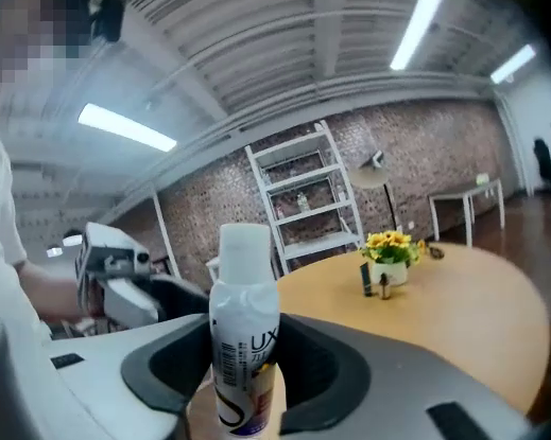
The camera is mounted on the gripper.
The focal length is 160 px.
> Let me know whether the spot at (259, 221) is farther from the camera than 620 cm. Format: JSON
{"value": false}
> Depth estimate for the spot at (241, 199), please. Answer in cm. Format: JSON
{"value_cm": 261.4}
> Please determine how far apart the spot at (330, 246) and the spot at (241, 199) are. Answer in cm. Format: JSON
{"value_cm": 157.0}
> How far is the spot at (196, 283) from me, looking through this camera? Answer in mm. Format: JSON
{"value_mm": 2777}
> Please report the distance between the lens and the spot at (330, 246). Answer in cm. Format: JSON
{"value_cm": 184.6}
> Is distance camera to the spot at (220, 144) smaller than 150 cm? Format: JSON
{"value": false}
